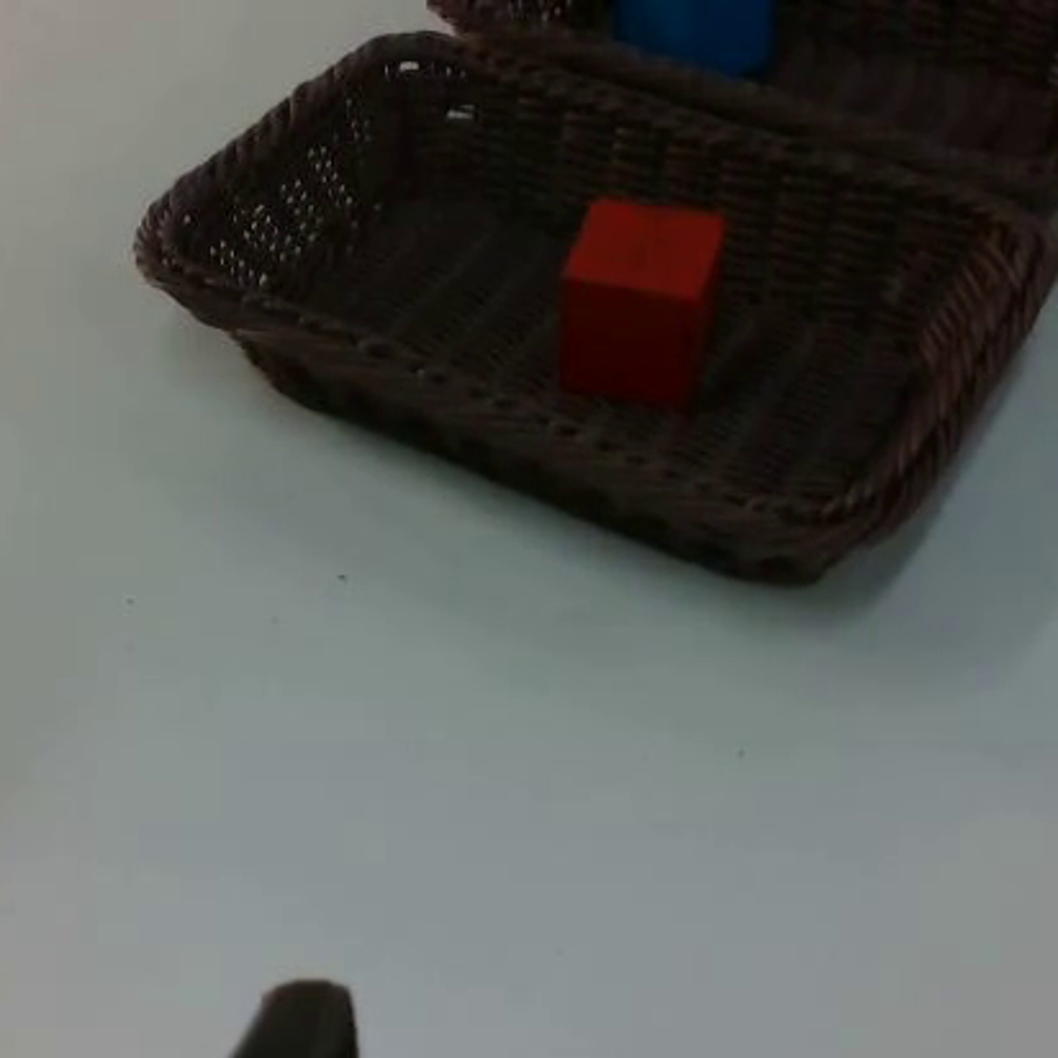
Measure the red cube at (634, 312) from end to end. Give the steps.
True span ≈ 7.0 cm
Endpoints: (620, 401), (653, 204)
Span in pixels = √((653 - 620)² + (401 - 204)²) = 200 px
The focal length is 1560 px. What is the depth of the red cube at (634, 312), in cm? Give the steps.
Distance from the camera = focal length × true span / span in pixels = 1560 × 7.0 / 200 = 54.6 cm
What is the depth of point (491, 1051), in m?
0.42
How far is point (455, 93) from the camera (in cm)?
64.0
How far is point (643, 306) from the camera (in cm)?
53.5
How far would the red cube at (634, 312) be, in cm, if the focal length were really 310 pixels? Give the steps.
Distance from the camera = focal length × true span / span in pixels = 310 × 7.0 / 200 = 10.8 cm
